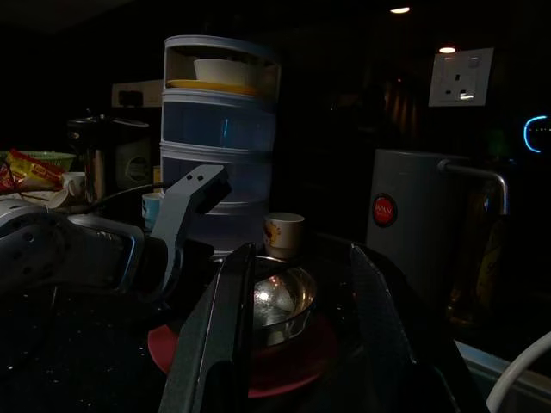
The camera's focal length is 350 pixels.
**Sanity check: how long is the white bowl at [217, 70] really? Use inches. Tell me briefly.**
The length of the white bowl at [217, 70] is about 4.1 inches.

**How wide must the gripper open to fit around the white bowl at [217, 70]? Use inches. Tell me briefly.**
The estimated width of the white bowl at [217, 70] is 1.6 inches.

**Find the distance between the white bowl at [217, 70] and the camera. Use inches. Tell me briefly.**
The distance from the camera to the white bowl at [217, 70] is 24.1 inches.

